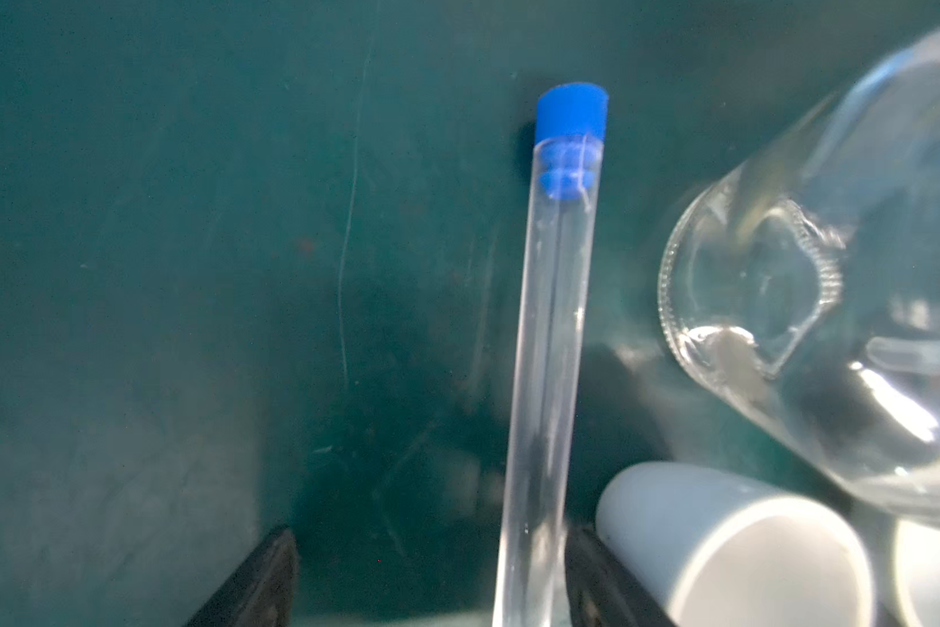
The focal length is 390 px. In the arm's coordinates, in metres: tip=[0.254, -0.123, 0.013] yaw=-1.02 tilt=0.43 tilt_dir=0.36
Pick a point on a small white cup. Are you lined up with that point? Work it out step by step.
Small white cup: pixel (739, 553)
Spot straight below the gripper: (423, 521)
Offset right in the image ≈ 0.071 m
Offset up in the image ≈ -0.001 m
Image right, in the arm's axes = (cos(yaw), sin(yaw)) = (cos(-1.02), sin(-1.02)) = (0.523, -0.852)
Image up, in the arm's axes = (-sin(yaw), cos(yaw)) = (0.852, 0.523)
Move = offset right × image right + offset up × image up = 0.071 × (0.523, -0.852) + (-0.001) × (0.852, 0.523) = (0.036, -0.061) m
Target = tip + move = (0.254, -0.123) + (0.036, -0.061) = (0.290, -0.184) m
Length of the move = √(0.036² + (-0.061)²) = 0.071 m
Lined up (within 0.02 m)? 0.071 ≥ 0.02, so no
